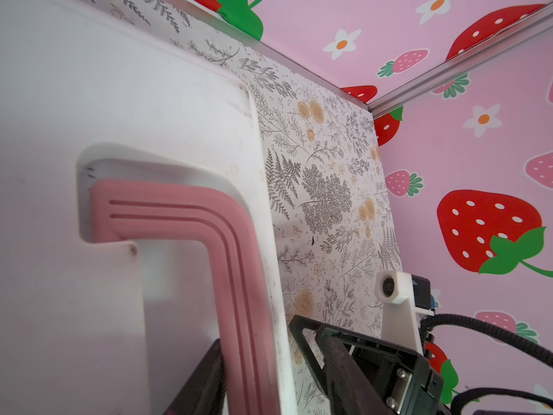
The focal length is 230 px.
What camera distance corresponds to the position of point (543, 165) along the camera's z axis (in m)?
0.44

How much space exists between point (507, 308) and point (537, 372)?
0.12m

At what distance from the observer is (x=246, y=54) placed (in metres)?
0.32

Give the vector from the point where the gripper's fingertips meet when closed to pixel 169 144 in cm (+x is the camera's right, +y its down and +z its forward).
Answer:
(-4.4, -7.9, 0.5)

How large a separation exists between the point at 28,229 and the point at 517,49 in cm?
73.8

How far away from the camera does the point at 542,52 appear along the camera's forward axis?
44.5 cm

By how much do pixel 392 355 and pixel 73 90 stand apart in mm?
243

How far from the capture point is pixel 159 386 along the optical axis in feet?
0.26

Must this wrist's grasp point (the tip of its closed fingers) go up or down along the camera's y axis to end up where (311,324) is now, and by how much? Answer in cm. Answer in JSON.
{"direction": "down", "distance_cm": 5.5}

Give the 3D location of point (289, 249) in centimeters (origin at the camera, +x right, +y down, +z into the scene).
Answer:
(1.7, 5.3, 30.8)

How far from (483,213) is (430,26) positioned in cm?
37.1

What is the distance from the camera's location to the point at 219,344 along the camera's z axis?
8.6 cm

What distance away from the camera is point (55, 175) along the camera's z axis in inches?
2.79

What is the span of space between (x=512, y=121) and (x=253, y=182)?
0.62 meters

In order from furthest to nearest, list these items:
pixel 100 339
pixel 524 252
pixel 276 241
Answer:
pixel 524 252, pixel 276 241, pixel 100 339

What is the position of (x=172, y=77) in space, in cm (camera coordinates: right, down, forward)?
(-4.6, -5.4, 10.7)

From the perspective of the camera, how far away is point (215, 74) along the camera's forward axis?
0.403 feet

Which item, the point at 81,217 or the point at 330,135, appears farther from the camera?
the point at 330,135

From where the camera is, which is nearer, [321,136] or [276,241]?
[276,241]

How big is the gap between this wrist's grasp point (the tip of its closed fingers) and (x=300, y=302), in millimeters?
224

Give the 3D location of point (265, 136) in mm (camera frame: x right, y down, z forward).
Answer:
(-15, -88, 315)

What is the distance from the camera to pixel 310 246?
0.34 metres

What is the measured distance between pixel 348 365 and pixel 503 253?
2.021ft

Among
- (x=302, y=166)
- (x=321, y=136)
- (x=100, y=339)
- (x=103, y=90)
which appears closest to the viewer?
(x=100, y=339)

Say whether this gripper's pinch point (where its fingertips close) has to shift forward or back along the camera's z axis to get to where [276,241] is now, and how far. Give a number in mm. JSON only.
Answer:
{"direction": "forward", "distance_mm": 203}

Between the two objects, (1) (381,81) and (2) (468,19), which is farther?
(1) (381,81)

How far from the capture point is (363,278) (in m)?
0.43
